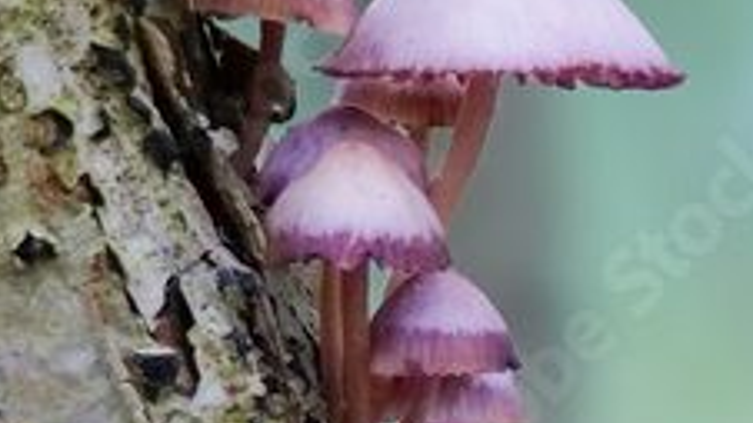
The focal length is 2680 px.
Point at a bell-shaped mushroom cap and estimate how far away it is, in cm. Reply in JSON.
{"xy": [501, 11], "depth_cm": 24.0}
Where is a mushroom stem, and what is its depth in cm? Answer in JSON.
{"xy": [358, 381], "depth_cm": 25.0}
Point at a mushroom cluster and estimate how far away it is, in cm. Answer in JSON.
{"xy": [404, 221], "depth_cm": 23.8}
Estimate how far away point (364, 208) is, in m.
0.236
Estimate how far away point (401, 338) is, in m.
0.246
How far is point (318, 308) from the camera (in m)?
0.258
